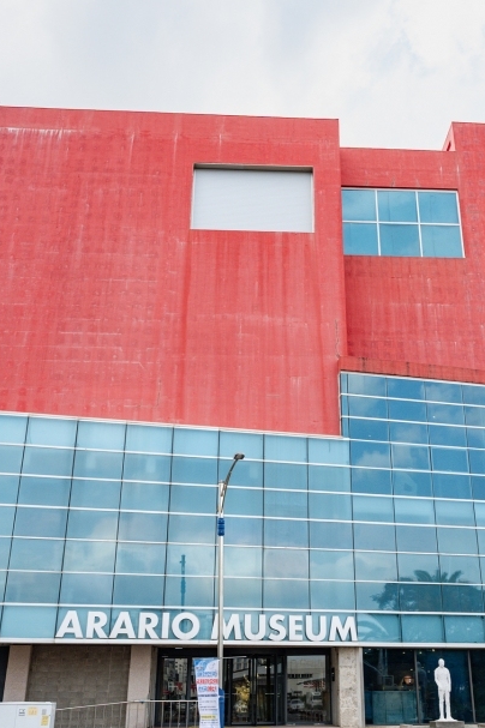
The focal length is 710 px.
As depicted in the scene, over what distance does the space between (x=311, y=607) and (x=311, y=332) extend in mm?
12434

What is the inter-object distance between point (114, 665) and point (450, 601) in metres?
13.4

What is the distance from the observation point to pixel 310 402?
31.1m

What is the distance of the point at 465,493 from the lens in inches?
1161

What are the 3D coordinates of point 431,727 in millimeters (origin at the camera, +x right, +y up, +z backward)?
(6465, -12458, -23050)

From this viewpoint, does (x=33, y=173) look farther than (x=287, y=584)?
Yes

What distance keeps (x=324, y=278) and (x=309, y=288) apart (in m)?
0.93

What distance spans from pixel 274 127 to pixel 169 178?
6.21m

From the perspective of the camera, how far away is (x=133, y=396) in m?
31.1

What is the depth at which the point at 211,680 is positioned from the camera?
18.8 m

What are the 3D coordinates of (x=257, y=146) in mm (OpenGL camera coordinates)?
(803, 11021, -36776)

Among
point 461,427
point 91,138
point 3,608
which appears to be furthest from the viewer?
point 91,138

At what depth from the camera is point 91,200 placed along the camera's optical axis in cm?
3528

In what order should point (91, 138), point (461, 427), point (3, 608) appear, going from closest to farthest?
point (3, 608) < point (461, 427) < point (91, 138)

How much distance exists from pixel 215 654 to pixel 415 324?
18.2 m

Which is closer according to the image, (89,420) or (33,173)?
(89,420)

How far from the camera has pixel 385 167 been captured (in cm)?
3881

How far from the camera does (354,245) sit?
36887mm

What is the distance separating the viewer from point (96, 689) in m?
25.9

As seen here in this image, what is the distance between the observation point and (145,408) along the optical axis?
30901mm

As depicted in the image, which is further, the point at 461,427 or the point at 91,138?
the point at 91,138

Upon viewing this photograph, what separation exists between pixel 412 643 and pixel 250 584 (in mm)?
6863

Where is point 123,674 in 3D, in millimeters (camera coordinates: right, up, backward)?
(-4499, -11697, -26100)
